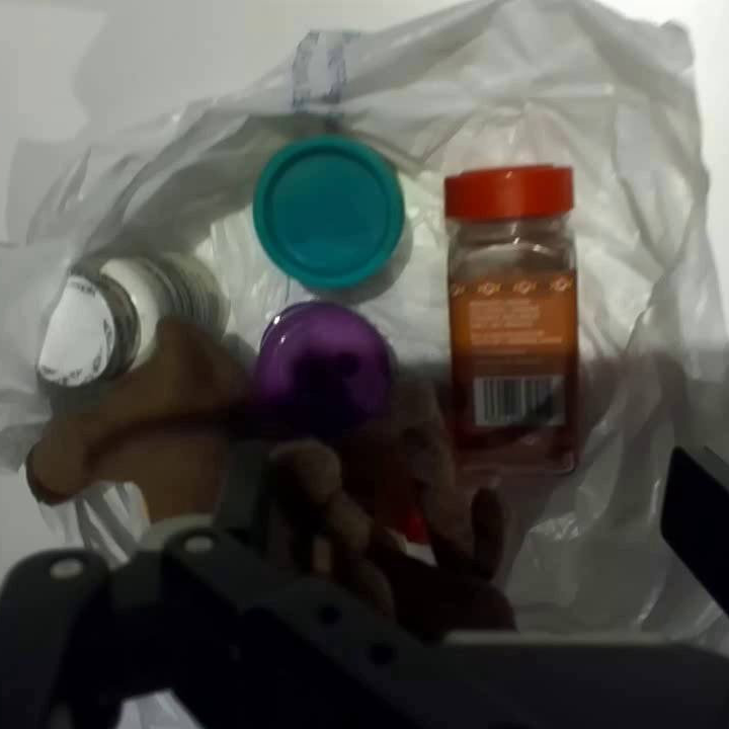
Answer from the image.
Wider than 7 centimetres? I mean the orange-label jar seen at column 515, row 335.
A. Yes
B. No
B

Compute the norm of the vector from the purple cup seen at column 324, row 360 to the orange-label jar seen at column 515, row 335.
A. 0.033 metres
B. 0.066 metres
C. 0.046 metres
B

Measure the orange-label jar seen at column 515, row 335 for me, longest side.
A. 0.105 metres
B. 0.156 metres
A

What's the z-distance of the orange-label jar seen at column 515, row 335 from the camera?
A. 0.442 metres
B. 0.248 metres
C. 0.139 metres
B

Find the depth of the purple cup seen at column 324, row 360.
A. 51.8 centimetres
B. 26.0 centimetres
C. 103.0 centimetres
B

